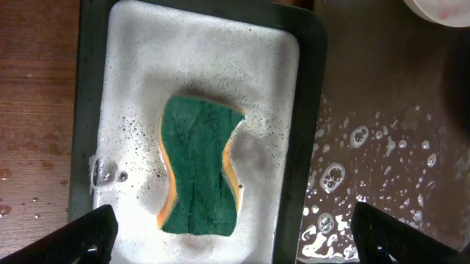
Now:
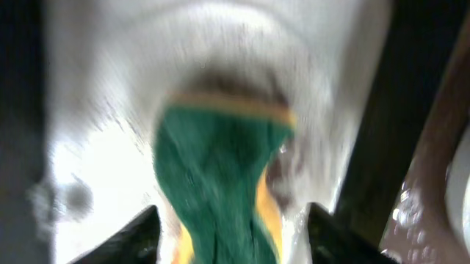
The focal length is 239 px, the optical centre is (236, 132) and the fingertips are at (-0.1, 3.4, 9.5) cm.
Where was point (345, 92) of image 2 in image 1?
[277, 101]
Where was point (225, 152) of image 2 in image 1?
[205, 125]
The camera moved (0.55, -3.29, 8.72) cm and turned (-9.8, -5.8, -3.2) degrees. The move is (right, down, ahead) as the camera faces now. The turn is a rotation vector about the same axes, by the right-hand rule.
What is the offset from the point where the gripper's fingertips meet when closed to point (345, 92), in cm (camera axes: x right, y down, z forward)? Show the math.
In image 1: (277, 101)
Lens distortion: small
Without the rotation = (277, 101) rotated by (9.8, 5.8, 3.2) degrees = (308, 60)
Disparity in x = 308 - 345 = -37 px
Pixels from centre = 308 - 236 = 72 px
Depth = (focal length * move right - pixels from centre * move ahead) / disparity = (239 * 0.55 - 72 * 8.72) / (-37) = (131.45 - 627.84) / (-37) = -496.39 / (-37) = 13.4 cm
Right of the camera = (x - centre x) * depth / focal length = (345 - 236) * 13.4 / 239 = 6.1 cm
Down from the camera = (y - centre y) * depth / focal length = (92 - 132) * 13.4 / 239 = -2.2 cm
From the fingertips = (right, down, depth) - fingertips = (6.1, -2.2, 13.4) - (-0.1, 3.4, 9.5) = (6.2, -5.6, 3.9) cm
Between the fingers? no
